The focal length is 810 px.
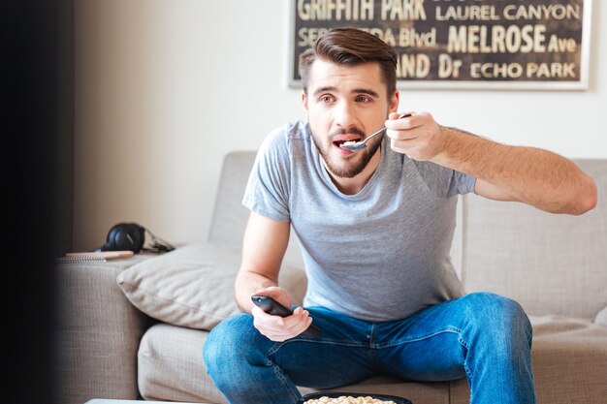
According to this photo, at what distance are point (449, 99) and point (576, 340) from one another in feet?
3.90

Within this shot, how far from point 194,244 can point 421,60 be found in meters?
1.05

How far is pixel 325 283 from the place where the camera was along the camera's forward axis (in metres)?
1.89

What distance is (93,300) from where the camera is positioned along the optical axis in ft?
7.00

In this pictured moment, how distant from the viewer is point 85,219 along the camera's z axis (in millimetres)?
3121

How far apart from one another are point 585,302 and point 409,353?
34.5 inches

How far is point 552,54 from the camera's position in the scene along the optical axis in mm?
2814

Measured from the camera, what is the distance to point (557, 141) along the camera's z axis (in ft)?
9.32

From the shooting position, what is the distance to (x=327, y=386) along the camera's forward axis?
1.79 meters

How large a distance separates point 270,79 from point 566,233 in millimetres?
1211

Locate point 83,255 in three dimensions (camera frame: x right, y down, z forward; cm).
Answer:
(-61, 15, 223)

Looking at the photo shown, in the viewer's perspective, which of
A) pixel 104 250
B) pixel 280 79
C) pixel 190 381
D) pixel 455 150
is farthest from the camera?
pixel 280 79

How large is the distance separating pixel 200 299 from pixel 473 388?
2.77ft

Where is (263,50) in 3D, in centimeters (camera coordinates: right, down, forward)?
(-15, -56, 301)

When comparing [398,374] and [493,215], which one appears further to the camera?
[493,215]

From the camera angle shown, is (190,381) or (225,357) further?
(190,381)

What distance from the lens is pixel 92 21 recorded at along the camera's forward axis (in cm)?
309

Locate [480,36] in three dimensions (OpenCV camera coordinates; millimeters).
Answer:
(622, -583, 2840)

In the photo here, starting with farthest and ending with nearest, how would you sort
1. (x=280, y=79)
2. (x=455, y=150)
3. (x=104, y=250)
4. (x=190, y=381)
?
(x=280, y=79)
(x=104, y=250)
(x=190, y=381)
(x=455, y=150)

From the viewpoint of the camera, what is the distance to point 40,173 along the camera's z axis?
120cm

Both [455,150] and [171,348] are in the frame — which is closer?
[455,150]

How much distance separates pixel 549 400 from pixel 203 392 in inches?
32.7

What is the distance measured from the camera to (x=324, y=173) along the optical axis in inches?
72.4
